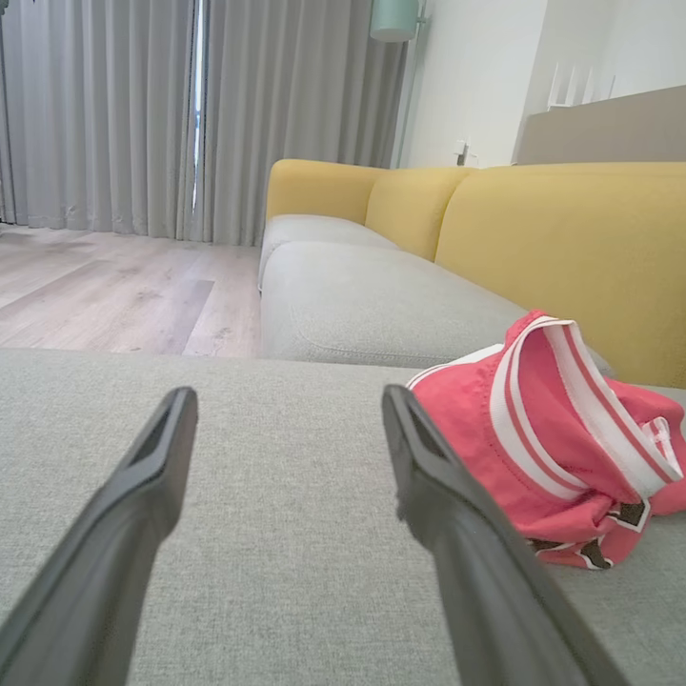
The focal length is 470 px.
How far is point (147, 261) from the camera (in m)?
2.792
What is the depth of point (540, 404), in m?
0.253
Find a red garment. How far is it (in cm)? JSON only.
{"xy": [564, 436], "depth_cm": 24.8}
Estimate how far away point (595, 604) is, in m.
0.240
